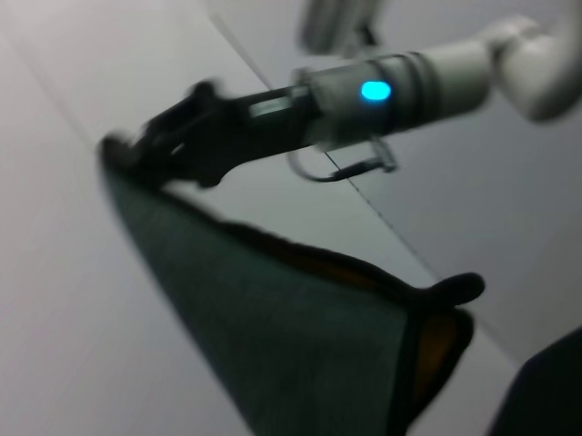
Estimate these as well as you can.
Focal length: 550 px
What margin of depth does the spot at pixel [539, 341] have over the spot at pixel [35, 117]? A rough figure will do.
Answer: 129 millimeters.
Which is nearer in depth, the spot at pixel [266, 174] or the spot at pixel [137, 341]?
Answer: The spot at pixel [137, 341].
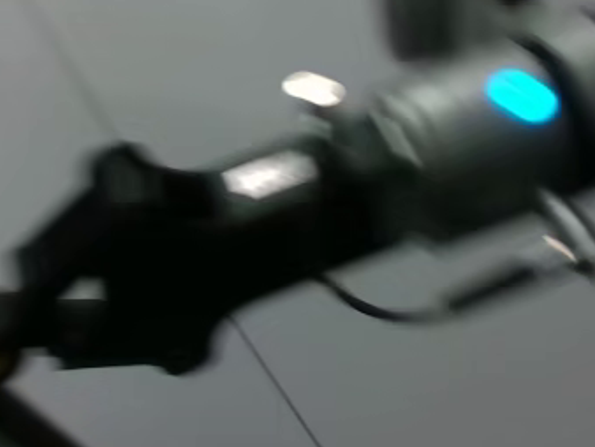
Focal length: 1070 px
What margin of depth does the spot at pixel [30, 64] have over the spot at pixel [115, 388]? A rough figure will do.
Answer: 85 millimeters.
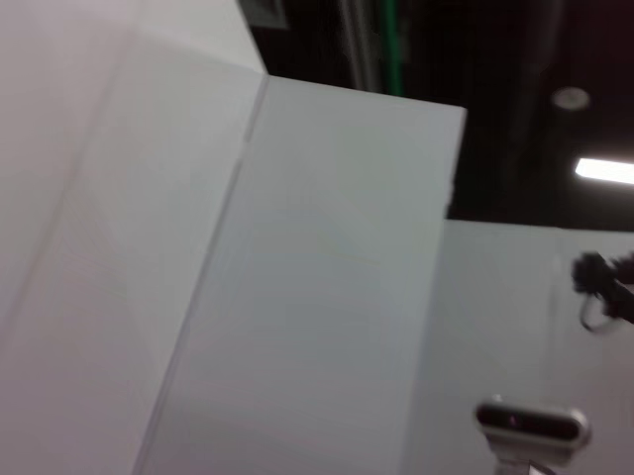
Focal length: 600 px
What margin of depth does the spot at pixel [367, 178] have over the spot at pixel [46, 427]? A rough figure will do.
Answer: 398 millimeters.
